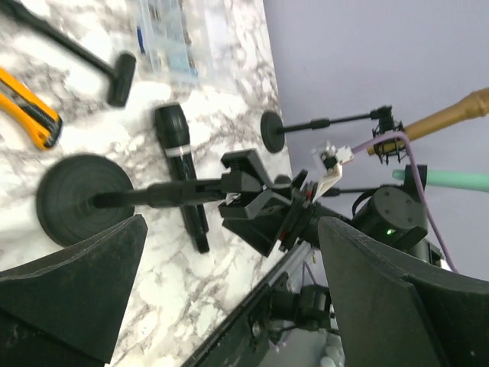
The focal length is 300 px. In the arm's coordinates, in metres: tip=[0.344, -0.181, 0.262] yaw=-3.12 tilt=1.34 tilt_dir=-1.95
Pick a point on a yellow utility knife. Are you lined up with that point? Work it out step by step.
Yellow utility knife: pixel (40, 120)
Spot straight below the gripper: (13, 239)
Offset right in the image: about -0.004 m
Offset up in the image: about 0.113 m
Image right, in the arm's axes = (cos(yaw), sin(yaw)) = (cos(-3.12), sin(-3.12)) = (-1.000, -0.022)
Image up, in the arm's axes = (-sin(yaw), cos(yaw)) = (0.022, -1.000)
Move = offset right * image right + offset up * image up = -0.004 * (-1.000, -0.022) + 0.113 * (0.022, -1.000) = (0.006, -0.113) m
Goal = tip + move = (0.344, -0.181) + (0.006, -0.113) = (0.350, -0.294) m
Distance to move = sqrt(0.006^2 + (-0.113)^2) = 0.113 m
Lined up (within 0.02 m)? 0.113 >= 0.02, so no
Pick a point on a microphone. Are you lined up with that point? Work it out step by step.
Microphone: pixel (170, 121)
Spot straight below the gripper: (13, 239)
Offset right in the image: about 0.145 m
Offset up in the image: about 0.167 m
Image right, in the arm's axes = (cos(yaw), sin(yaw)) = (cos(-3.12), sin(-3.12)) = (-1.000, -0.022)
Image up, in the arm's axes = (-sin(yaw), cos(yaw)) = (0.022, -1.000)
Move = offset right * image right + offset up * image up = 0.145 * (-1.000, -0.022) + 0.167 * (0.022, -1.000) = (-0.141, -0.170) m
Goal = tip + move = (0.344, -0.181) + (-0.141, -0.170) = (0.203, -0.351) m
Distance to move = sqrt((-0.141)^2 + (-0.170)^2) = 0.221 m
Lined up (within 0.02 m)? 0.221 >= 0.02, so no
